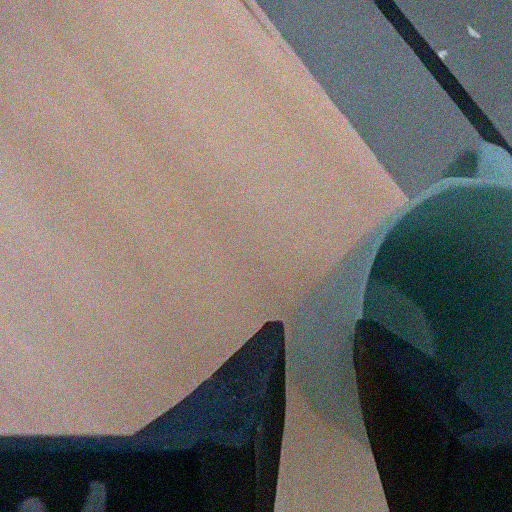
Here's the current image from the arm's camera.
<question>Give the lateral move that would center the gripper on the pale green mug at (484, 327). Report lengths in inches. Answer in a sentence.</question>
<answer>I'd say 3.0 inches right.</answer>
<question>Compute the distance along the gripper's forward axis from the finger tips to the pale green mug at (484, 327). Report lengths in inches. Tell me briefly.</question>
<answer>2.9 inches or so.</answer>
